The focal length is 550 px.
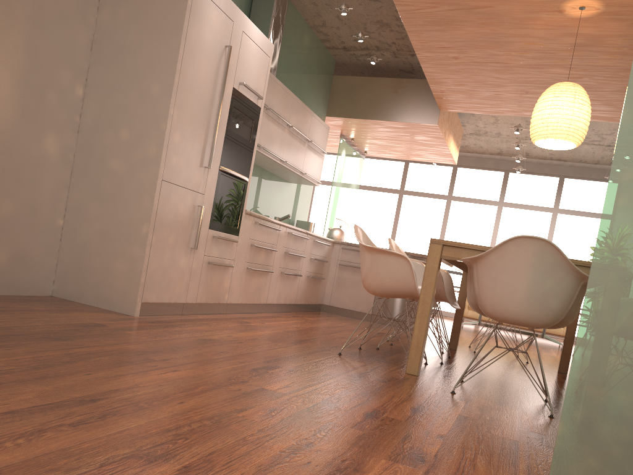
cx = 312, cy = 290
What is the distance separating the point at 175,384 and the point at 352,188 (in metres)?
7.67

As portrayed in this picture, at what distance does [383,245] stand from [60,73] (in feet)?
29.0

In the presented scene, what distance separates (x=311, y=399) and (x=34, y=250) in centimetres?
241

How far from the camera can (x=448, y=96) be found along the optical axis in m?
6.46

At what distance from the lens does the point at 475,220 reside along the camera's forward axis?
11.1 metres

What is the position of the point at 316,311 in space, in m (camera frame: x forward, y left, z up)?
(6.66, -0.04, -0.25)

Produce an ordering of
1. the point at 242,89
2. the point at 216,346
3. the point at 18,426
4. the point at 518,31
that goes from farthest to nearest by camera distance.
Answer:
the point at 518,31 → the point at 242,89 → the point at 216,346 → the point at 18,426

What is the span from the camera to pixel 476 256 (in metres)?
2.85

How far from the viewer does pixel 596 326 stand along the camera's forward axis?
1.59 m

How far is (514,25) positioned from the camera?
452 centimetres

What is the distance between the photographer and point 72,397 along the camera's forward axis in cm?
165

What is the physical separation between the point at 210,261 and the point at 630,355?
126 inches

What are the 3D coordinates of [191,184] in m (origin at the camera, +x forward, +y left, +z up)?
(3.84, 0.85, 0.74)

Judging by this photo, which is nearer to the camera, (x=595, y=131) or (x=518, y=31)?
(x=518, y=31)

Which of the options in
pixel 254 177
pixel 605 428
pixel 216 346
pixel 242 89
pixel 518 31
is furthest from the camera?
pixel 254 177

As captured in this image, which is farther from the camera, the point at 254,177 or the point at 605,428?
the point at 254,177

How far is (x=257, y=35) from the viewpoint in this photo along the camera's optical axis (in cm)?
427

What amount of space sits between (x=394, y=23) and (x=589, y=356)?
559 centimetres

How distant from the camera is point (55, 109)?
139 inches

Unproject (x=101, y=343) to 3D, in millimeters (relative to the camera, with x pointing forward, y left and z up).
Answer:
(2510, 973, -244)

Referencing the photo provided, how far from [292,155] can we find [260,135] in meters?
0.77

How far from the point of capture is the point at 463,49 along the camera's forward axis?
5.14 m

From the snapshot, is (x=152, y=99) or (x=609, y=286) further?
(x=152, y=99)
